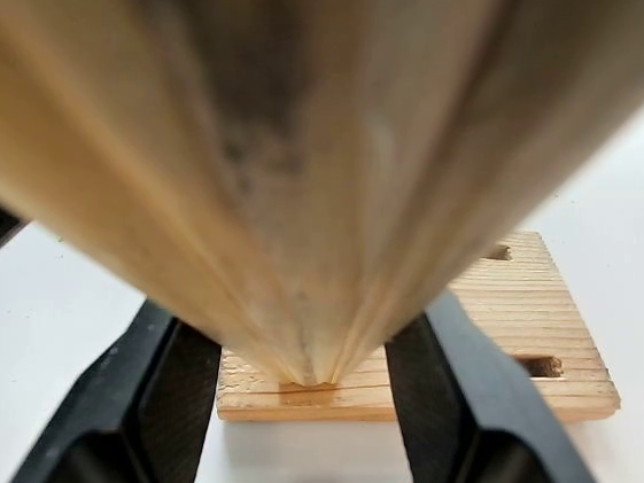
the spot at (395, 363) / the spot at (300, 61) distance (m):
0.07
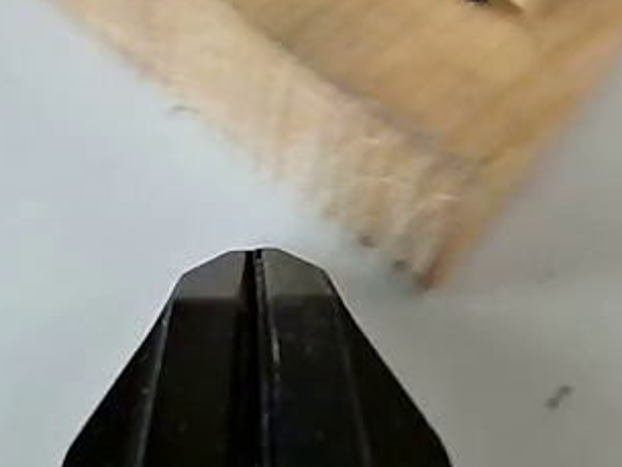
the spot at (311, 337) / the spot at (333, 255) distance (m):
0.05
